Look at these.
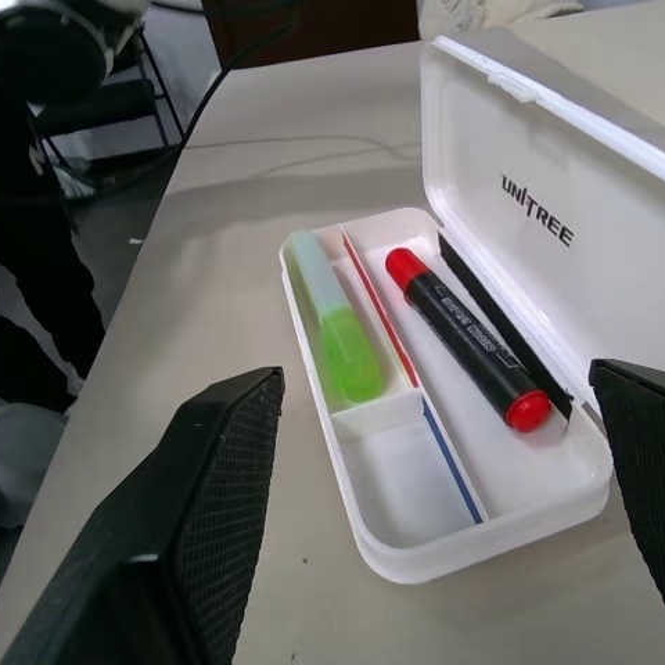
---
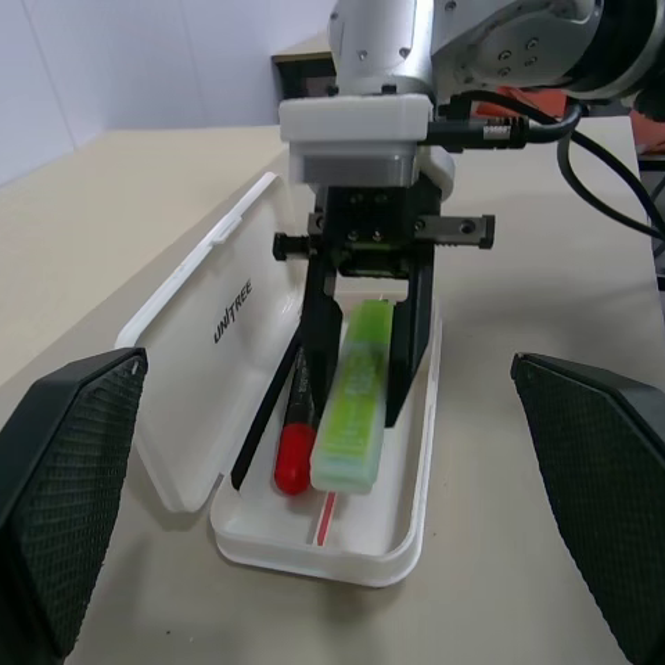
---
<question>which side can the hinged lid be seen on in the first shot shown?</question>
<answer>right</answer>
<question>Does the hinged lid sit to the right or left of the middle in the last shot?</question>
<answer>left</answer>
